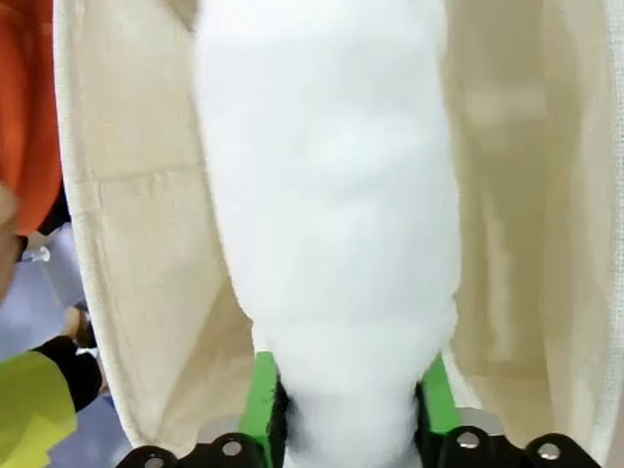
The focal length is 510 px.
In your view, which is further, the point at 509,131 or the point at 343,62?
the point at 509,131

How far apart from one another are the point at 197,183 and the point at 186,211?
0.018m

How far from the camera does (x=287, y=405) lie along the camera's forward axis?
5.38 inches

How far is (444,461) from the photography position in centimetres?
10.2

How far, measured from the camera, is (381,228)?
120 mm

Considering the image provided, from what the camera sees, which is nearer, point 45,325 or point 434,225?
point 434,225

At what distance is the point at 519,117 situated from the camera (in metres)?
0.248

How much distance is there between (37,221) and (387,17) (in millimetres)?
457

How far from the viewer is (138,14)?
0.780ft

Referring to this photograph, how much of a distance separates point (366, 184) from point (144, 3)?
194 millimetres

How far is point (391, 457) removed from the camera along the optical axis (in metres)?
0.136

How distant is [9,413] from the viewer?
4.066 feet

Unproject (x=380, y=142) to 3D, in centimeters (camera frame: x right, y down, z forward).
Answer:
(1.6, -2.1, 11.5)

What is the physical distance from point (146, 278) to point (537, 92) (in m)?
0.223

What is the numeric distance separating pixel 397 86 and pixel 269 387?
8.3 centimetres

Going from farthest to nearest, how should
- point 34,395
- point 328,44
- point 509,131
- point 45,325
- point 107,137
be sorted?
point 45,325 → point 34,395 → point 509,131 → point 107,137 → point 328,44

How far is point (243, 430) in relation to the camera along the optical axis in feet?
0.376

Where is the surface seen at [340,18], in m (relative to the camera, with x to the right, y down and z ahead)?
(0.006, -0.048, 0.108)

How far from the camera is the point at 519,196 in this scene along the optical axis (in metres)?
0.258

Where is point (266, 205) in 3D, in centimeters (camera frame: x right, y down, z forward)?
(-1.1, -0.7, 12.3)

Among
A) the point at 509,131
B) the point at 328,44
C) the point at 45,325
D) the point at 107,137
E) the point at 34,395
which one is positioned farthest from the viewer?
the point at 45,325

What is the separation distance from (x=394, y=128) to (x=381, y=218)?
21mm

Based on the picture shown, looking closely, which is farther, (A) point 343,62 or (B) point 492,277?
(B) point 492,277
